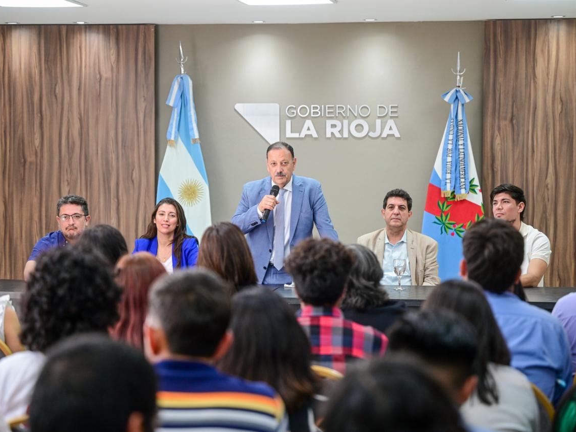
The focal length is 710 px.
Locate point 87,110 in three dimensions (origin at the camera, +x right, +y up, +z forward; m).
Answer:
(-2.16, 1.13, 7.63)

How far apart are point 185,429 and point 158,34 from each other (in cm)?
667

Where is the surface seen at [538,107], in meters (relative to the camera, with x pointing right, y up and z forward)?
(2.52, 1.09, 7.16)

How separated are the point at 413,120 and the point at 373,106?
449 mm

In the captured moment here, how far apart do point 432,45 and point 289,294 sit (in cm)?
398

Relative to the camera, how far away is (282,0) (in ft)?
20.8

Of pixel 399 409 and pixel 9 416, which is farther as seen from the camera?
pixel 9 416

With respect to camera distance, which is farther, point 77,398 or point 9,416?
point 9,416

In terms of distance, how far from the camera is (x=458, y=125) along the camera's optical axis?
7214 millimetres

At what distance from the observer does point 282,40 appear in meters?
7.62

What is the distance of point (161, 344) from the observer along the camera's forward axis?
5.77ft

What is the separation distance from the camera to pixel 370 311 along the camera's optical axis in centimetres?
311

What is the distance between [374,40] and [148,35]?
2396 millimetres

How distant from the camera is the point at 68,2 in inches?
253

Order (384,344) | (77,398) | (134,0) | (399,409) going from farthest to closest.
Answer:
(134,0) > (384,344) > (77,398) > (399,409)

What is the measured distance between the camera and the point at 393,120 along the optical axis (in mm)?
7537

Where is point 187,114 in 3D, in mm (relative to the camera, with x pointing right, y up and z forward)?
(-1064, 1074, 7525)

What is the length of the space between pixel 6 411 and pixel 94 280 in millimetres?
465

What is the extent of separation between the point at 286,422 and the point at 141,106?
6153mm

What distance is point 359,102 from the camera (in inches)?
298

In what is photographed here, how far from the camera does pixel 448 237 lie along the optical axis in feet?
23.5

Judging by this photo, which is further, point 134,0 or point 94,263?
point 134,0

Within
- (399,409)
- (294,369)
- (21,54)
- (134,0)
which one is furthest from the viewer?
(21,54)
